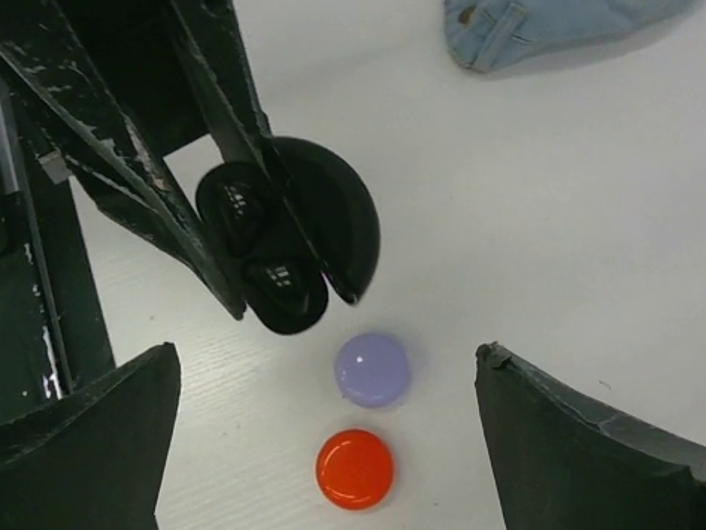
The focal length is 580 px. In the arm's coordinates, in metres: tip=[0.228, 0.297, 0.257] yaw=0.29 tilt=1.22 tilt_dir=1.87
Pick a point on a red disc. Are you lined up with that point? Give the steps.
Red disc: pixel (355, 463)
Going straight down, the gripper lands at: (345, 436)
Gap right in the picture ≈ 0.007 m
Gap up in the picture ≈ -0.017 m
Picture right, in the arm's axes = (cos(yaw), sin(yaw)) = (cos(0.29), sin(0.29)) = (0.958, 0.286)
Picture up, in the arm's axes = (-sin(yaw), cos(yaw)) = (-0.286, 0.958)
Move = gap right * picture right + gap up * picture up = 0.007 * (0.958, 0.286) + (-0.017) * (-0.286, 0.958) = (0.012, -0.014) m
New position = tip + move = (0.228, 0.297) + (0.012, -0.014) = (0.240, 0.283) m
Distance to move = sqrt(0.012^2 + (-0.014)^2) = 0.018 m
Lined up (within 0.02 m)? 0.018 < 0.02, so yes
